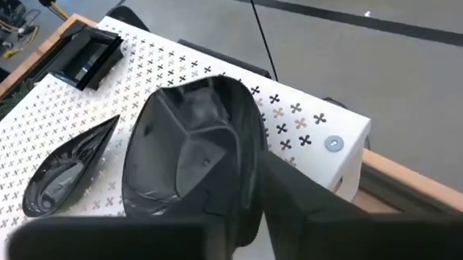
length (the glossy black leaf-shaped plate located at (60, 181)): 9 cm
